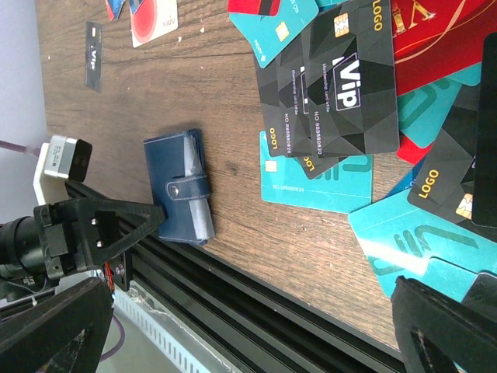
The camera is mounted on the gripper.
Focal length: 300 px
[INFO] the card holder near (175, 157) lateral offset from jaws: left 71 millimeters
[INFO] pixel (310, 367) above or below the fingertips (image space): below
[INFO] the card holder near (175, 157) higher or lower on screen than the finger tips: higher
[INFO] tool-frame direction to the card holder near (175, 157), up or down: down
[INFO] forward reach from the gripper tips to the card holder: 192 millimeters
